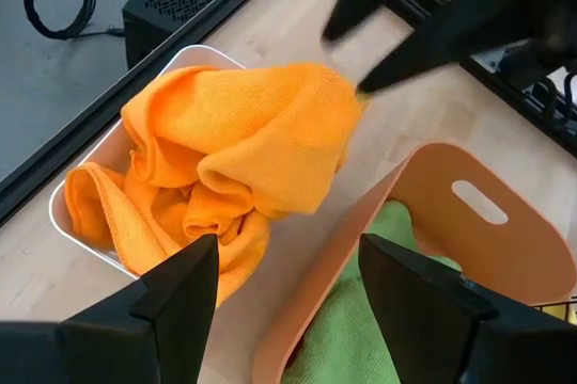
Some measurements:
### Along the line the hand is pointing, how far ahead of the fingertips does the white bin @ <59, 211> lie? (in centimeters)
11.8

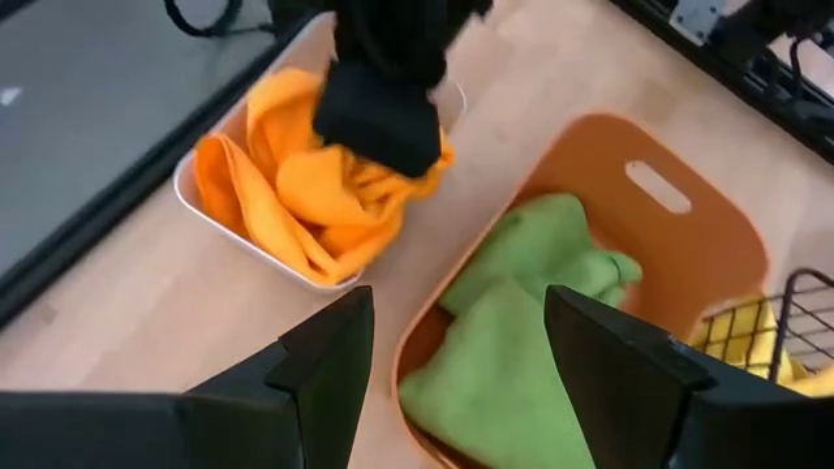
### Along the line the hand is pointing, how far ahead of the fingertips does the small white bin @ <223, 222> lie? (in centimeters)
17.2

